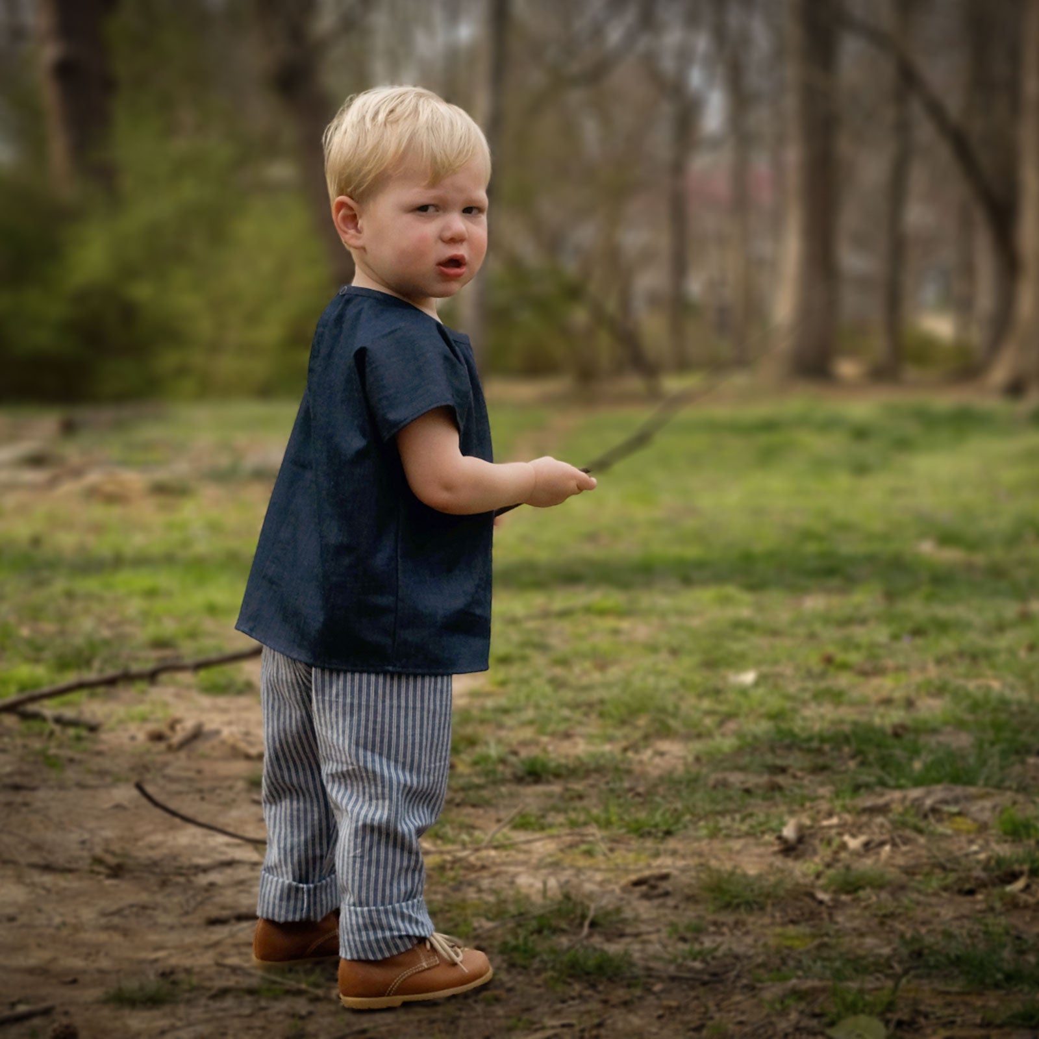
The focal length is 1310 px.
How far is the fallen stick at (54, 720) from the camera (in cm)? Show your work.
Edges: (9, 712), (99, 728)
Real size ≈ 25.6 cm
Size in the image = √((99 - 9)² + (728 - 712)²) = 91 px
Depth = focal length × real size / size in the image = 1310 × 25.6 / 91 = 368.5 cm
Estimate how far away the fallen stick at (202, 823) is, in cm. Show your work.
Edges: (133, 784), (264, 844)
Real size ≈ 32.7 cm
Size in the image = √((264 - 133)² + (844 - 784)²) = 144 px
Depth = focal length × real size / size in the image = 1310 × 32.7 / 144 = 297.5 cm
